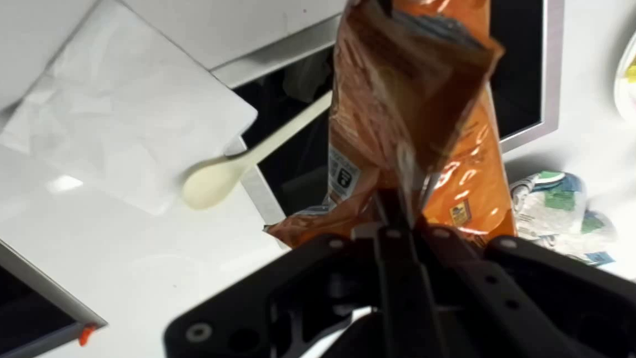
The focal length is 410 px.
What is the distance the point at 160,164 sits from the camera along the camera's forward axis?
0.31 metres

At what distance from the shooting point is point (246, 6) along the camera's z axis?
0.26 meters

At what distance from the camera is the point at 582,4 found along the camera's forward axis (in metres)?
0.32

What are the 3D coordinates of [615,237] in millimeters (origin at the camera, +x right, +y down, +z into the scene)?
(325, 64, 447)

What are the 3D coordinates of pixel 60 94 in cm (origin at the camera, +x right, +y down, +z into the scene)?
(-16.6, -5.5, 26.2)

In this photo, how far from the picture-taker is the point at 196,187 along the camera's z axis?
0.32 m

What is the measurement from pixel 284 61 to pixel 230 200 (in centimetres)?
12.8

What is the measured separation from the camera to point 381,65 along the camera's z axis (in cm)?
12.8

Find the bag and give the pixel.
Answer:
(464, 157)

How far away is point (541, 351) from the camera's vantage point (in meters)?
0.07

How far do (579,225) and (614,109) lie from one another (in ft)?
0.39

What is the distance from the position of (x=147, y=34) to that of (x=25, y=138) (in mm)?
111

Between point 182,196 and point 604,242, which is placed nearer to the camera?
point 182,196

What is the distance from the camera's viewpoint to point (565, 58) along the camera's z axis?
1.146 ft

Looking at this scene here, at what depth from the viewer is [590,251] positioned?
448 mm

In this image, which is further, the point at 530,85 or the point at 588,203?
the point at 588,203

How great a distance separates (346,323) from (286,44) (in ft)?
0.69

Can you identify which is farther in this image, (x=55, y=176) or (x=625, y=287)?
(x=55, y=176)

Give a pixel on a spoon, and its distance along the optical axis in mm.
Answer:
(214,184), 326 mm
